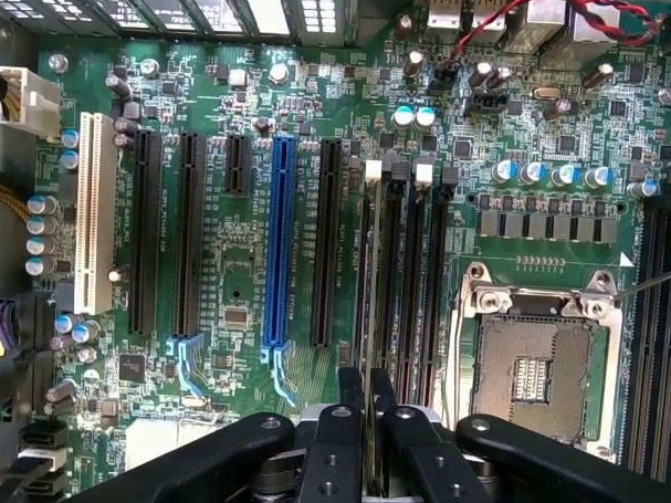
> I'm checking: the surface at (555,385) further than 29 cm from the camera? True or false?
false
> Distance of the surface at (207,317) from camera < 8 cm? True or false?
false
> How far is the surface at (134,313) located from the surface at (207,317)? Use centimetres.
3.1 cm
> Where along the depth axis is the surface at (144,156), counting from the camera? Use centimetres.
18.8 cm
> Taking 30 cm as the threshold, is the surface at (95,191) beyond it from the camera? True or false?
false
